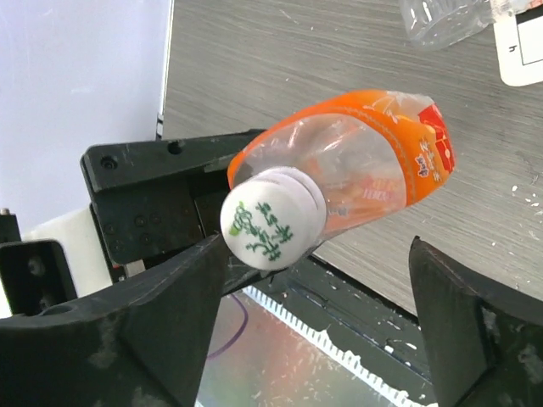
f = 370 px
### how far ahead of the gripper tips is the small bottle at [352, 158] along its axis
1.1 inches

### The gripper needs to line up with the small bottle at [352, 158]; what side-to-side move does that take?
right by 0.6 inches

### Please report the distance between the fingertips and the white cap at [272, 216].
1.6 inches

